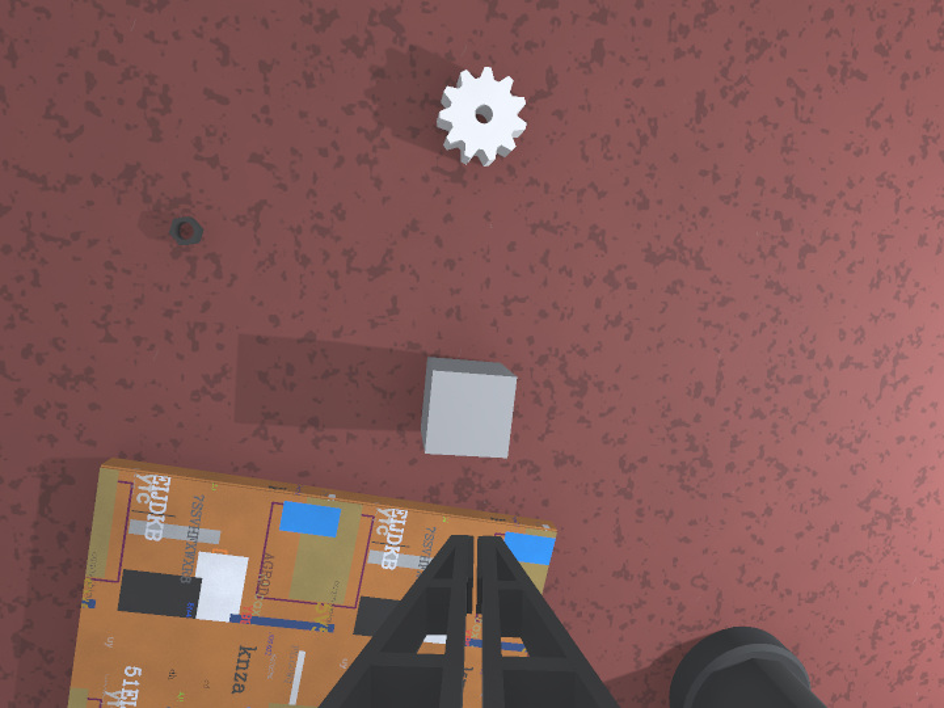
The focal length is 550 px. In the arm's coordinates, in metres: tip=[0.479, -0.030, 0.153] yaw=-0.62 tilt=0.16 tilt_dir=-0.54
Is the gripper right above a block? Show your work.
Block: at (467, 408)
Going straight down, the gripper lands at: (438, 426)
Gap right in the image: about 0.014 m
Gap up in the image: about 0.008 m
Image right, in the arm's axes = (cos(yaw), sin(yaw)) = (cos(-0.62), sin(-0.62)) = (0.814, -0.581)
Image up, in the arm's axes = (-sin(yaw), cos(yaw)) = (0.581, 0.814)
Move = gap right * image right + gap up * image up = 0.014 * (0.814, -0.581) + 0.008 * (0.581, 0.814) = (0.016, -0.002) m
Target = tip + move = (0.479, -0.030) + (0.016, -0.002) = (0.495, -0.032) m
Length of the move = sqrt(0.016^2 + (-0.002)^2) = 0.016 m
Lined up (within 0.02 m)? 0.016 < 0.02, so yes
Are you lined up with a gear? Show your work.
Gear: at (487, 105)
Going straight down, the gripper lands at: (438, 426)
Gap right in the image: about 0.024 m
Gap up in the image: about 0.157 m
Image right, in the arm's axes = (cos(yaw), sin(yaw)) = (cos(-0.62), sin(-0.62)) = (0.814, -0.581)
Image up, in the arm's axes = (-sin(yaw), cos(yaw)) = (0.581, 0.814)
Move = gap right * image right + gap up * image up = 0.024 * (0.814, -0.581) + 0.157 * (0.581, 0.814) = (0.111, 0.114) m
Target = tip + move = (0.479, -0.030) + (0.111, 0.114) = (0.590, 0.084) m
Length of the move = sqrt(0.111^2 + 0.114^2) = 0.159 m
Lined up (within 0.02 m)? 0.159 >= 0.02, so no
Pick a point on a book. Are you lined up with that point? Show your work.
Book: at (258, 586)
Going straight down, the gripper lands at: (438, 426)
Gap right in the image: about -0.095 m
Gap up in the image: about -0.097 m
Image right, in the arm's axes = (cos(yaw), sin(yaw)) = (cos(-0.62), sin(-0.62)) = (0.814, -0.581)
Image up, in the arm's axes = (-sin(yaw), cos(yaw)) = (0.581, 0.814)
Move = gap right * image right + gap up * image up = -0.095 * (0.814, -0.581) + (-0.097) * (0.581, 0.814) = (-0.134, -0.024) m
Target = tip + move = (0.479, -0.030) + (-0.134, -0.024) = (0.345, -0.054) m
Length of the move = sqrt((-0.134)^2 + (-0.024)^2) = 0.136 m
Lined up (within 0.02 m)? 0.136 >= 0.02, so no
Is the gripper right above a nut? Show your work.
Nut: at (177, 234)
Going straight down, the gripper lands at: (438, 426)
Gap right in the image: about -0.129 m
Gap up in the image: about 0.091 m
Image right, in the arm's axes = (cos(yaw), sin(yaw)) = (cos(-0.62), sin(-0.62)) = (0.814, -0.581)
Image up, in the arm's axes = (-sin(yaw), cos(yaw)) = (0.581, 0.814)
Move = gap right * image right + gap up * image up = -0.129 * (0.814, -0.581) + 0.091 * (0.581, 0.814) = (-0.052, 0.149) m
Target = tip + move = (0.479, -0.030) + (-0.052, 0.149) = (0.427, 0.119) m
Length of the move = sqrt((-0.052)^2 + 0.149^2) = 0.158 m
Lined up (within 0.02 m)? 0.158 >= 0.02, so no
